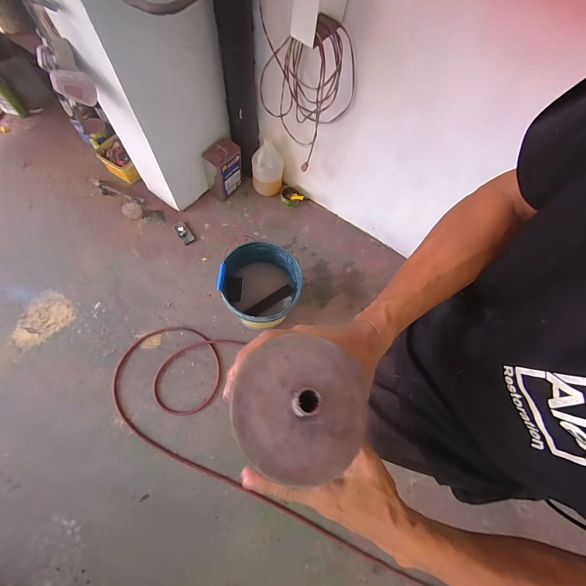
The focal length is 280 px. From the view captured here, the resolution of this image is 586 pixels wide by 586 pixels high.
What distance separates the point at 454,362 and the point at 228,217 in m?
1.345

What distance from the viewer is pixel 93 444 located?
3.541 feet

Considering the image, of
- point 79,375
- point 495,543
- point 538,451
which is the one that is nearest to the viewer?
point 538,451

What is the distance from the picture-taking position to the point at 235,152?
134.5 centimetres

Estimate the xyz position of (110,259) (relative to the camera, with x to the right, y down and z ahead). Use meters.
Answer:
(-0.903, -0.164, 1.360)

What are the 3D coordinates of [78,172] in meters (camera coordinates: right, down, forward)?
(-1.209, -0.675, 1.549)

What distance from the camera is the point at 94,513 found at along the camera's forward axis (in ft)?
3.287

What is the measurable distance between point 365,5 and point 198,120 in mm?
789

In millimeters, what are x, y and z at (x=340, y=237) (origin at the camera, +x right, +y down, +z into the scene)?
(260, -301, 1493)

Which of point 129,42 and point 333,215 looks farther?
point 333,215

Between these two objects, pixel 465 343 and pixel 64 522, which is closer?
pixel 465 343

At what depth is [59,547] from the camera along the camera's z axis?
972mm

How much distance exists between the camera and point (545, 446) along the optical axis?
240mm

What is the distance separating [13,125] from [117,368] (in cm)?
173.7

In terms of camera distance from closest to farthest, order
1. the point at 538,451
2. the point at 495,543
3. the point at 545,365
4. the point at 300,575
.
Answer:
1. the point at 545,365
2. the point at 538,451
3. the point at 495,543
4. the point at 300,575

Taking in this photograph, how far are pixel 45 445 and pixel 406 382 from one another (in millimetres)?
1379

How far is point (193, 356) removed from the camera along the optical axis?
121.2 cm

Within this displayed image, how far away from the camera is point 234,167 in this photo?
54.66 inches

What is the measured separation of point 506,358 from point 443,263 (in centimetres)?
10.8

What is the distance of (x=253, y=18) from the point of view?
101.6 centimetres

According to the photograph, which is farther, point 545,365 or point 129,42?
point 129,42

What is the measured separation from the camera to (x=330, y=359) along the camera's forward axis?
21.9cm

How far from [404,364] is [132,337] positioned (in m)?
1.176
